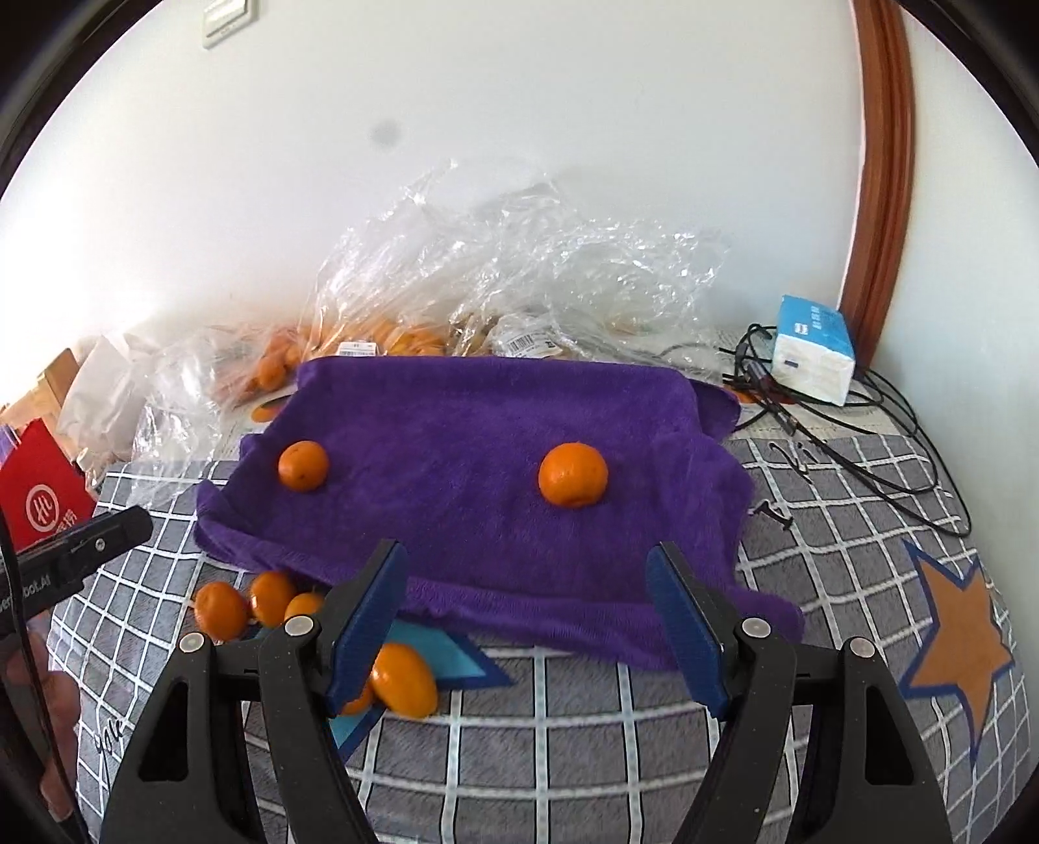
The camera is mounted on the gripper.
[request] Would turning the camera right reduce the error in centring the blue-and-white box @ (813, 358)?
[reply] Yes.
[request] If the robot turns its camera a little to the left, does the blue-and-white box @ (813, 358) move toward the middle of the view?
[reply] No.
